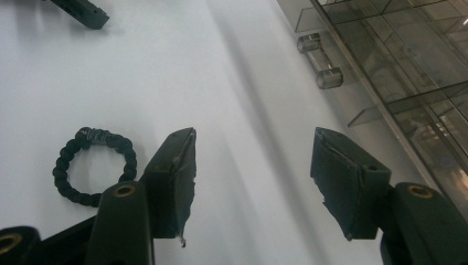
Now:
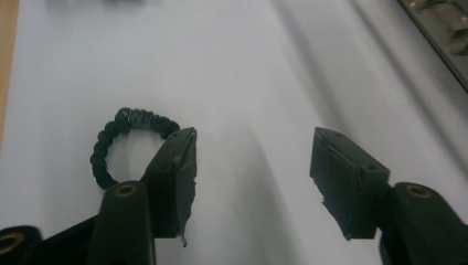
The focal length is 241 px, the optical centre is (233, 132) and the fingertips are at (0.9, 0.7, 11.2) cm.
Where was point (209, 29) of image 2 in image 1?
[163, 56]
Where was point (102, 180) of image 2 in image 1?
[63, 189]
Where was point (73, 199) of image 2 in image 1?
[37, 207]
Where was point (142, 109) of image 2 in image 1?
[99, 129]
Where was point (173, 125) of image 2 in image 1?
[126, 141]
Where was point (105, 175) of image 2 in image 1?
[66, 185]
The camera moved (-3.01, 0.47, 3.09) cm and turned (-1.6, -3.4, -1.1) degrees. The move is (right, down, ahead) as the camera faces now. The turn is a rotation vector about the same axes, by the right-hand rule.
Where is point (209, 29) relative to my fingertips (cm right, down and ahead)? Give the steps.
In image 1: (163, 56)
Lens distortion: small
Without the rotation = (163, 56) rotated by (1.6, 3.4, 1.1) degrees = (179, 49)
Parallax in x = 179 − 209 = -30 px
Pixels from centre = 179 − 233 = -54 px
Depth = (focal length × move right − pixels from centre × move ahead) ÷ parallax = (241 × (-3.01) − (-54) × 3.09) ÷ (-30) = (-725.41 − (-166.86)) ÷ (-30) = -558.55 ÷ (-30) = 18.6 cm
Right of the camera = (x − centre x) × depth ÷ focal length = (209 − 233) × 18.6 ÷ 241 = -1.9 cm
Down from the camera = (y − centre y) × depth ÷ focal length = (29 − 132) × 18.6 ÷ 241 = -7.9 cm
From the fingertips = (right, down, depth) − fingertips = (-1.9, -7.9, 18.6) − (0.9, 0.7, 11.2) = (-2.8, -8.6, 7.4) cm
If I closed now, would that point be between the fingertips? no
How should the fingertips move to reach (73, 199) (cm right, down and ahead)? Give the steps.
In image 1: (37, 207)
Lens distortion: small, but the parallax is too slight for a reliable depth
Depth by eye ≈ 13.3 cm
Right of the camera = (x − centre x) × depth ÷ focal length = (73 − 233) × 13.3 ÷ 241 = -8.8 cm
Down from the camera = (y − centre y) × depth ÷ focal length = (199 − 132) × 13.3 ÷ 241 = 3.7 cm
From the fingertips = (right, down, depth) − fingertips = (-8.8, 3.7, 13.3) − (0.9, 0.7, 11.2) = (-9.7, 3.0, 2.1) cm
If I closed now, would that point be between the fingertips? no
